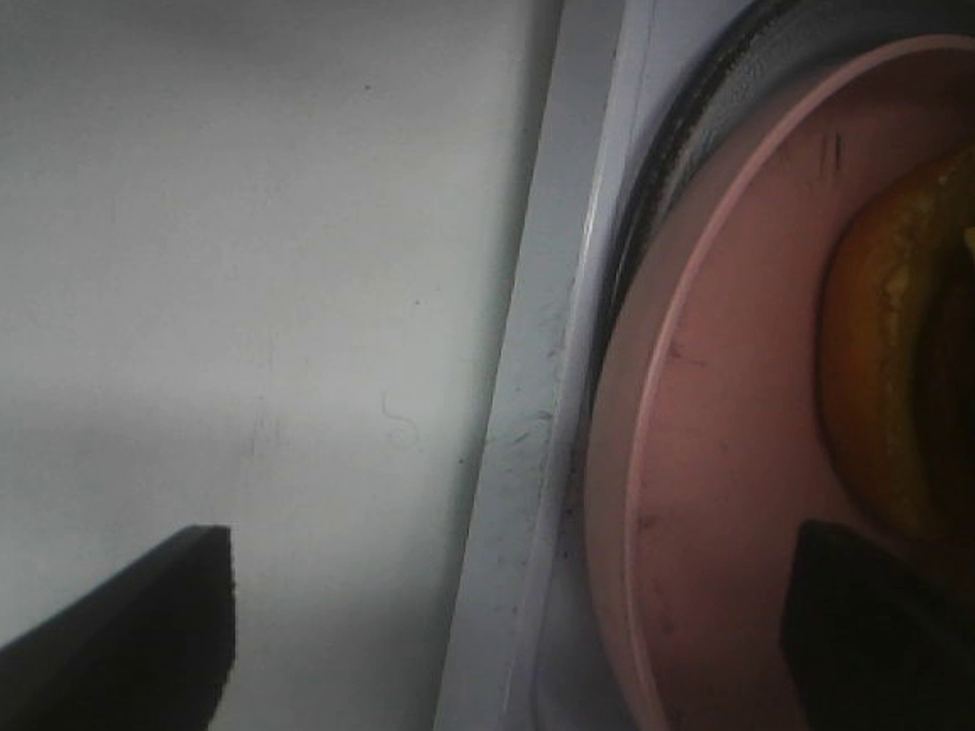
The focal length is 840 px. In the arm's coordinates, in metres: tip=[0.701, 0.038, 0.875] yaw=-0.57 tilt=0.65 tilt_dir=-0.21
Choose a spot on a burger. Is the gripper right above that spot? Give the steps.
Burger: at (952, 383)
Going straight down, the gripper lands at: (249, 443)
Gap right in the picture ≈ 0.137 m
Gap up in the picture ≈ 0.016 m
Picture right, in the arm's axes = (cos(yaw), sin(yaw)) = (cos(-0.57), sin(-0.57)) = (0.842, -0.540)
Picture up, in the arm's axes = (-sin(yaw), cos(yaw)) = (0.540, 0.842)
Move = gap right × picture right + gap up × picture up = 0.137 × (0.842, -0.540) + 0.016 × (0.540, 0.842) = (0.124, -0.061) m
Goal = tip + move = (0.701, 0.038) + (0.124, -0.061) = (0.825, -0.023) m
Length of the move = √(0.124² + (-0.061)²) = 0.138 m
Lined up (within 0.02 m)? 0.138 ≥ 0.02, so no
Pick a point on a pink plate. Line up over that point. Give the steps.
Pink plate: at (715, 554)
Going straight down, the gripper lands at: (249, 443)
Gap right in the picture ≈ 0.104 m
Gap up in the picture ≈ -0.033 m
Picture right, in the arm's axes = (cos(yaw), sin(yaw)) = (cos(-0.57), sin(-0.57)) = (0.842, -0.540)
Picture up, in the arm's axes = (-sin(yaw), cos(yaw)) = (0.540, 0.842)
Move = gap right × picture right + gap up × picture up = 0.104 × (0.842, -0.540) + (-0.033) × (0.540, 0.842) = (0.070, -0.084) m
Goal = tip + move = (0.701, 0.038) + (0.070, -0.084) = (0.771, -0.046) m
Length of the move = √(0.070² + (-0.084)²) = 0.109 m
Already lined up (within 0.02 m)? 0.109 ≥ 0.02, so no
